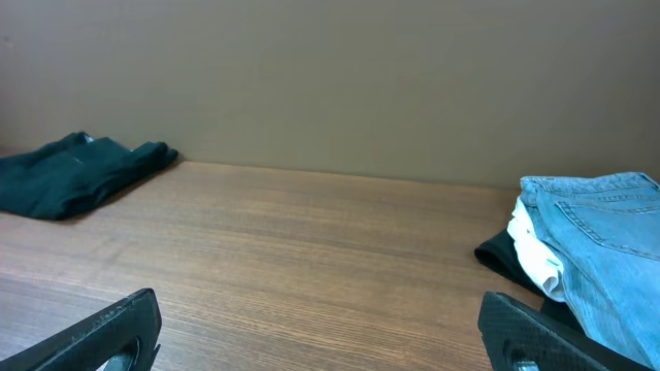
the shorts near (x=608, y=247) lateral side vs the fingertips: right
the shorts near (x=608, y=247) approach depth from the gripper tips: 23.2 centimeters
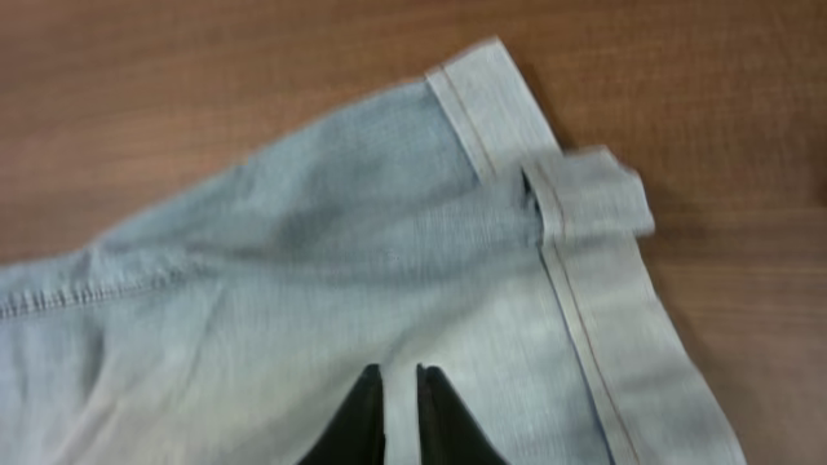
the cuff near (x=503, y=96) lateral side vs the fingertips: right
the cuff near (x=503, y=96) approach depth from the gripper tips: 12.5 centimeters
